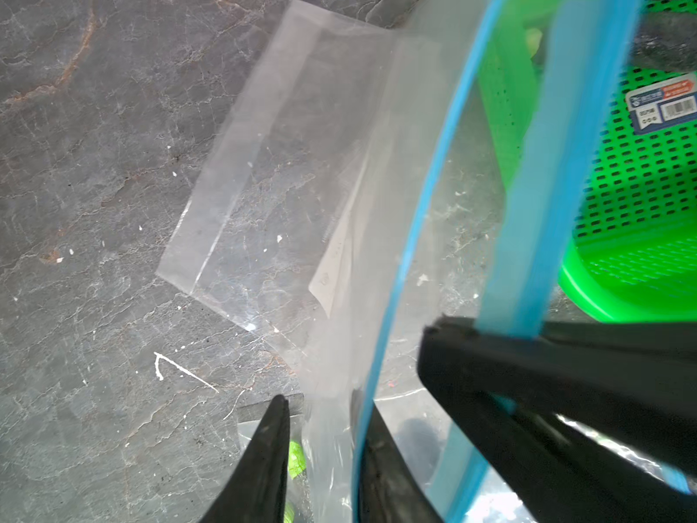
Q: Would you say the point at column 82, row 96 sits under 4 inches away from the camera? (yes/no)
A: no
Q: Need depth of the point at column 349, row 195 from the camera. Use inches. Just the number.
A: 10.3
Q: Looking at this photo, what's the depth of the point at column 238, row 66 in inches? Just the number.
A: 10.1
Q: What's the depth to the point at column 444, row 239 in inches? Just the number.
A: 10.4
